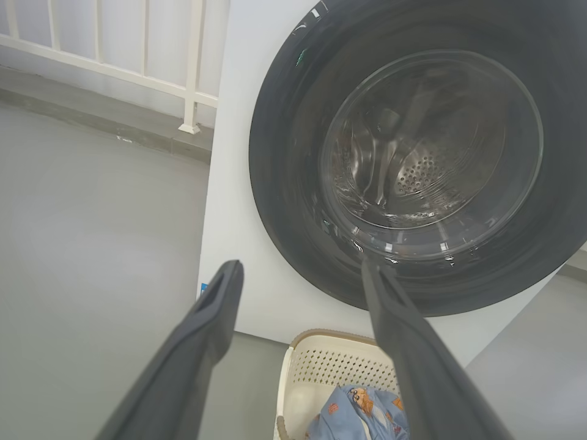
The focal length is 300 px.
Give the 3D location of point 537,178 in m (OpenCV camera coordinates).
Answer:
(0.322, -0.054, 0.378)

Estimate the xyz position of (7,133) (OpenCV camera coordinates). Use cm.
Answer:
(-98.5, -29.8, 104.8)

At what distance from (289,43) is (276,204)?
0.198m

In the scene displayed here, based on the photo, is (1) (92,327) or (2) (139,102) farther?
(2) (139,102)

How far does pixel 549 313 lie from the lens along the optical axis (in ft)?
3.241

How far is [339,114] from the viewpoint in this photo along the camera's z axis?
387mm

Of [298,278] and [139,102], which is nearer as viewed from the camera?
[298,278]

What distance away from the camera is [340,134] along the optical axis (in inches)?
16.60

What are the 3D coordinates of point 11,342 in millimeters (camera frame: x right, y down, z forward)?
(-486, 212, 531)

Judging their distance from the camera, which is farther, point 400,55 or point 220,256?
point 220,256

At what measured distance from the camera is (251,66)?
358 millimetres

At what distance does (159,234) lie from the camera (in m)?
0.848

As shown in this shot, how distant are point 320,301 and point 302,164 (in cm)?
27.3

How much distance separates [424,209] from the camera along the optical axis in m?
0.482

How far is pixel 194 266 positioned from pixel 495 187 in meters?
0.673

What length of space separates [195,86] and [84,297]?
76.2cm

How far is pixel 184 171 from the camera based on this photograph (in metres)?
1.133

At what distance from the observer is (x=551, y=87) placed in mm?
318

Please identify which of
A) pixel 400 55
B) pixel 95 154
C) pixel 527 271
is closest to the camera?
pixel 400 55

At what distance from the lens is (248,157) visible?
0.424 metres

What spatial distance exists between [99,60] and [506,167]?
1.336 meters

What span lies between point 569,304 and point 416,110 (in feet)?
3.906

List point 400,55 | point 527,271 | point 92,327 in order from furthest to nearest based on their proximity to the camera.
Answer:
point 92,327 > point 527,271 > point 400,55
